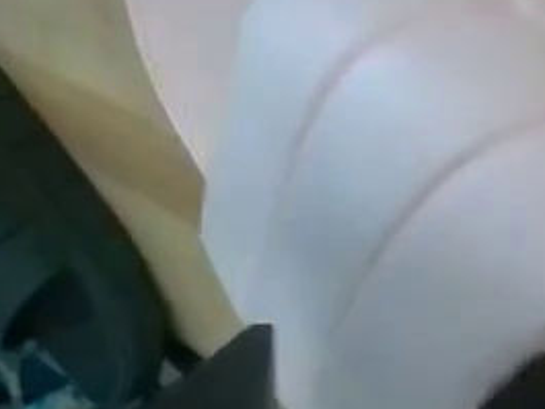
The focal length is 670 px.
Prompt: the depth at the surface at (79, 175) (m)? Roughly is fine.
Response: 0.28 meters

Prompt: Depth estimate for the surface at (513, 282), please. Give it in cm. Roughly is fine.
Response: 9 centimeters

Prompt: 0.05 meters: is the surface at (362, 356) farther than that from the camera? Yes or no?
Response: Yes

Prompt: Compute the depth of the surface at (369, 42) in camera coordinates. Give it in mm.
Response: 106 millimeters

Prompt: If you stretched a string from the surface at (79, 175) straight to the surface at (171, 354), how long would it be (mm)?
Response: 83 millimeters

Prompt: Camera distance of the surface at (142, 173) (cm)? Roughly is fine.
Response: 25 centimeters

